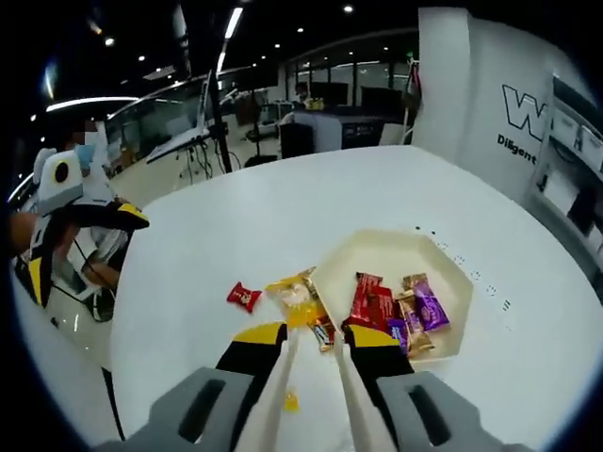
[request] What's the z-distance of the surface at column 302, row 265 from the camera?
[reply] approximately 11.5 in
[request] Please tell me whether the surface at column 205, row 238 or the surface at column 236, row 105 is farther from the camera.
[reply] the surface at column 236, row 105
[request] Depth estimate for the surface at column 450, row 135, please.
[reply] approximately 65.2 in
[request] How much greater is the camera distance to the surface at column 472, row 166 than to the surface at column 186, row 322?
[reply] approximately 59.5 in
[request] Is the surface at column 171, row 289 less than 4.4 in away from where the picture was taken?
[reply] no
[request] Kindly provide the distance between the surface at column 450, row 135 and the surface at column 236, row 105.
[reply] approximately 155.6 in
